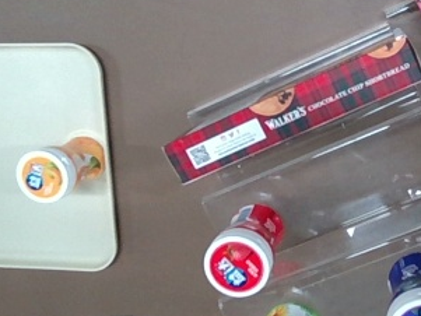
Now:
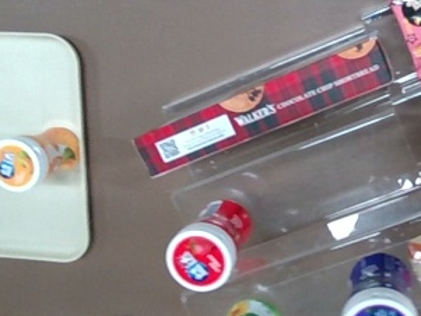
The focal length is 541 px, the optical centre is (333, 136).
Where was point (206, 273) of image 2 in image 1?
[244, 278]
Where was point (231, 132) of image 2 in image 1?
[262, 135]
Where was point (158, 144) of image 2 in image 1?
[189, 151]
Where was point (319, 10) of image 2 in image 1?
[342, 10]
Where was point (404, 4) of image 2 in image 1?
out of view
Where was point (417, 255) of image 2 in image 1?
out of view
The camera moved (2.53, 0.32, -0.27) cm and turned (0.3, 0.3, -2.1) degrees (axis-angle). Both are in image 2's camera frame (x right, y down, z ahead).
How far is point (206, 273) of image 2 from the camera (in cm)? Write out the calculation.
In image 1: (244, 278)
Lens distortion: small
With the camera's turn undone = (244, 278) rotated by (-0.3, -0.3, 2.1) degrees = (236, 278)
Shift in x = 236 - 206 = 30 px
Pixels from centre = 236 - 333 = -97 px
Depth = (focal length × move right - pixels from centre × move ahead) / shift = (541 × 2.53 - (-97) × (-0.27)) / 30 = (1368.73 - 26.19) / 30 = 1342.54 / 30 = 44.8 cm
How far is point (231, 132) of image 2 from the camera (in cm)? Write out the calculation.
In image 1: (262, 135)
Lens distortion: small
With the camera's turn undone = (262, 135) rotated by (-0.3, -0.3, 2.1) degrees = (259, 135)
Shift in x = 259 - 231 = 28 px
Pixels from centre = 259 - 333 = -74 px
Depth = (focal length × move right - pixels from centre × move ahead) / shift = (541 × 2.53 - (-74) × (-0.27)) / 28 = (1368.73 - 19.98) / 28 = 1348.75 / 28 = 48.2 cm
